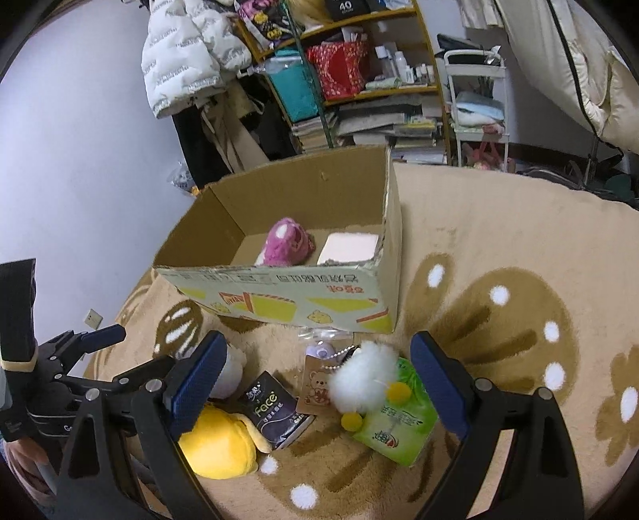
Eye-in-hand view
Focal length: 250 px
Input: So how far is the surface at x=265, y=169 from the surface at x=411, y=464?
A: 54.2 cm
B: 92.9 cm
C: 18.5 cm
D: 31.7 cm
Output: D: 31.7 cm
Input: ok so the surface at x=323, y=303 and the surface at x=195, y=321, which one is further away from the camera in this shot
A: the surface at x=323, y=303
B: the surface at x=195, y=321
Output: B: the surface at x=195, y=321
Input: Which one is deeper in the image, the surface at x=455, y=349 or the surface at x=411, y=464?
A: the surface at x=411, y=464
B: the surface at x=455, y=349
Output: B: the surface at x=455, y=349
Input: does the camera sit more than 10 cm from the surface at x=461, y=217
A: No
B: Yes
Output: B: Yes
